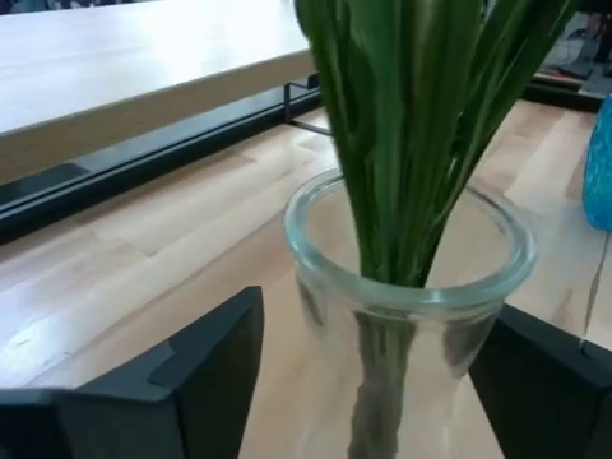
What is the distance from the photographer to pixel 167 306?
28.1 cm

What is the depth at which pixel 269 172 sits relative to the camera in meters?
0.464

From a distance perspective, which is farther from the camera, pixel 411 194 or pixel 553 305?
pixel 553 305

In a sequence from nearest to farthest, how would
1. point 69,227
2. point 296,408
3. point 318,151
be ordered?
1. point 296,408
2. point 69,227
3. point 318,151

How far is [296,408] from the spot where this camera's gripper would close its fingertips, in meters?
0.139

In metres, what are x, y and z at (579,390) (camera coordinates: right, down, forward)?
(0.041, 0.024, 0.060)

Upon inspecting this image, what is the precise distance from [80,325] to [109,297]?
28 mm

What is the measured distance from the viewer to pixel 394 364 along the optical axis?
0.074m

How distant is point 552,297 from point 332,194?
295mm

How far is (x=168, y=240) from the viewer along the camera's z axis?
34.5 cm

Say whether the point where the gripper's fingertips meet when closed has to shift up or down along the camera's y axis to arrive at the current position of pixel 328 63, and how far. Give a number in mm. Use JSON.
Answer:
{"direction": "up", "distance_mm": 46}

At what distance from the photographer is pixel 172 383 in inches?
2.37

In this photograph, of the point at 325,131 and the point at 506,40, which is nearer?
the point at 506,40

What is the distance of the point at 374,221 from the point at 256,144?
47.3 centimetres

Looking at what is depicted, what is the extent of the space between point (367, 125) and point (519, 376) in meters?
0.054

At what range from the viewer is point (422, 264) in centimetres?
7.9

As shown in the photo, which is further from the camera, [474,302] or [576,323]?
[576,323]

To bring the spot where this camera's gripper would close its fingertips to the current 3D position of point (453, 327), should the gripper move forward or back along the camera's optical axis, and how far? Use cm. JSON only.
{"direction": "back", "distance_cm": 3.9}

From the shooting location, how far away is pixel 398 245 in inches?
2.99

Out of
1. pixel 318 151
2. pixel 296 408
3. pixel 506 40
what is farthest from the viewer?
pixel 318 151

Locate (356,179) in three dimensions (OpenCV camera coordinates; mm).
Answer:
(9, -9, 74)

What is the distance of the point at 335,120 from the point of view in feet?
0.232

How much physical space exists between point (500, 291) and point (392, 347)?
21 mm

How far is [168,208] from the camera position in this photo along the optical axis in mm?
386

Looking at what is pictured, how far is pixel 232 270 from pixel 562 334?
0.864 ft

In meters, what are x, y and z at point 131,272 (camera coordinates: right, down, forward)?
(-0.128, 0.031, 0.308)

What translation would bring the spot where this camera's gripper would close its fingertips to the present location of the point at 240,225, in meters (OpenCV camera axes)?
(-0.073, -0.024, 0.262)
